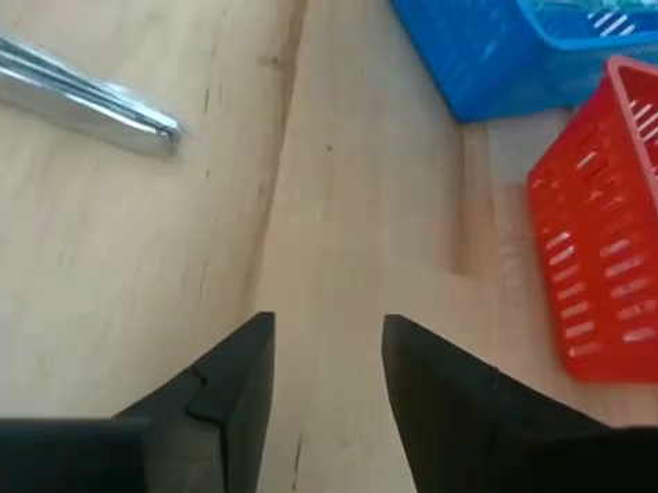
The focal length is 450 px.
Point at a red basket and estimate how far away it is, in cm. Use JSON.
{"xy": [637, 175], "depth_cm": 13.8}
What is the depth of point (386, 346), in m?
0.107
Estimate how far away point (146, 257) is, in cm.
14.3
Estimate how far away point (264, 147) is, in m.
0.169
